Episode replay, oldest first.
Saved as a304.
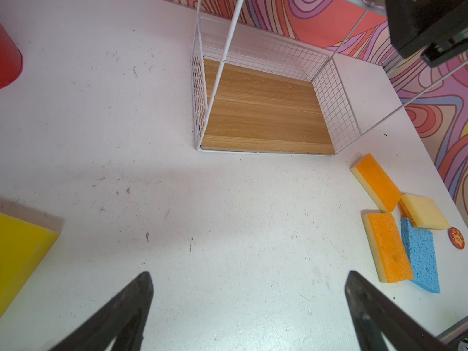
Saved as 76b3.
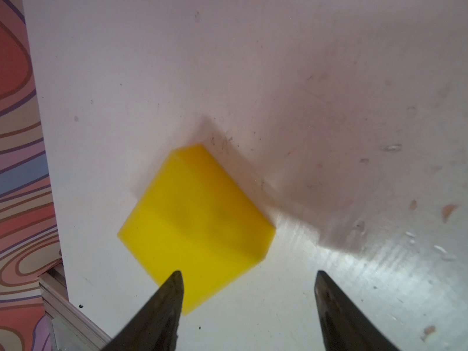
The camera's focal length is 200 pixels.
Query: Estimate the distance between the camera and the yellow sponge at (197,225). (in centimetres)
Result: 11.1 centimetres
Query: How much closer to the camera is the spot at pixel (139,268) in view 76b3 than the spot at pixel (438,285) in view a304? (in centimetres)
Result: 16.8 centimetres
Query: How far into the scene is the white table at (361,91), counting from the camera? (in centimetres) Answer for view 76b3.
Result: 8.1 centimetres
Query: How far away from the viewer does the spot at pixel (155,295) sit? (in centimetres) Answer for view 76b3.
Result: 8.0 centimetres
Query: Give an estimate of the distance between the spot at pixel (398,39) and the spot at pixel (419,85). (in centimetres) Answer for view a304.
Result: 74.1 centimetres
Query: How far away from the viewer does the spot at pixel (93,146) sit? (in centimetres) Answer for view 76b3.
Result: 17.5 centimetres
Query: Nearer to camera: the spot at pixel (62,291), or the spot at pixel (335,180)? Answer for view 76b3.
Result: The spot at pixel (335,180)
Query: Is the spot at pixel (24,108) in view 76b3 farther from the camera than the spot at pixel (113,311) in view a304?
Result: Yes
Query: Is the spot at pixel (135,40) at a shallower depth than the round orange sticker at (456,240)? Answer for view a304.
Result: Yes
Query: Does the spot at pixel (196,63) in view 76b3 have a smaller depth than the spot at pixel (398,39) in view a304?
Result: Yes
